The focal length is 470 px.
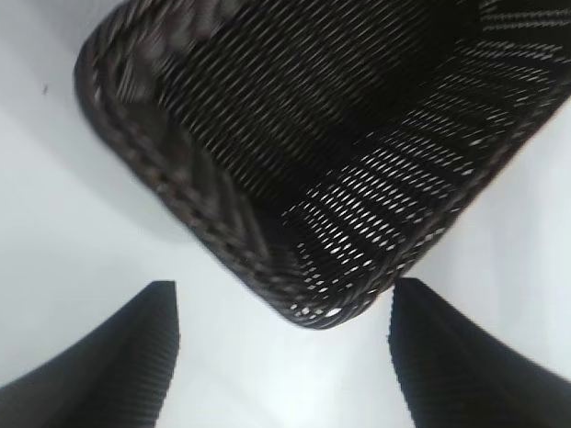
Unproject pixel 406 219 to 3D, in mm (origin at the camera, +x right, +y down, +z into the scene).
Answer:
(71, 3, 279)

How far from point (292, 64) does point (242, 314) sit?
0.177m

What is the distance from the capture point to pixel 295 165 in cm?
32.7

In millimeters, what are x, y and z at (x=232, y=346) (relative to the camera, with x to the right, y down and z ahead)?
(-38, 96, 346)

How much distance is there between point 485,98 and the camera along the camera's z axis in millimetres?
317

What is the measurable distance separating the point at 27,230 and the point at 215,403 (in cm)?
17.7

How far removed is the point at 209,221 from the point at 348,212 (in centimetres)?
11.5

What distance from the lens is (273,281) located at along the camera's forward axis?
239mm

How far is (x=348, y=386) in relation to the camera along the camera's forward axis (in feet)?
1.278

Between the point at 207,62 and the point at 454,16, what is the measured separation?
7.33 inches

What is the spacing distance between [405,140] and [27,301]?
0.860 feet

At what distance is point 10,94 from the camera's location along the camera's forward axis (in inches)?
10.49

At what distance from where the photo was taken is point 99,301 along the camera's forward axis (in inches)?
12.15

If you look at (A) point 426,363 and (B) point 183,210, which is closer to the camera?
(A) point 426,363

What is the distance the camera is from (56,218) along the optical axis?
28.9cm

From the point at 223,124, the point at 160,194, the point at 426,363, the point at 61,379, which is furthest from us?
the point at 223,124

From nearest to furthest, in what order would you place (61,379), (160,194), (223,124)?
(61,379) < (160,194) < (223,124)

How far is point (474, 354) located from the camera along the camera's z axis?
0.086 m

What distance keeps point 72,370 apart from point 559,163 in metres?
0.435

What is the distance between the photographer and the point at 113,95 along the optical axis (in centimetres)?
19.5

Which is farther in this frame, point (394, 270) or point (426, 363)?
point (394, 270)

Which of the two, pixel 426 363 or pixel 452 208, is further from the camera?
pixel 452 208

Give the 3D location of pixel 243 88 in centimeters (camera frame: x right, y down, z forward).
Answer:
(-2.7, -8.1, 30.4)
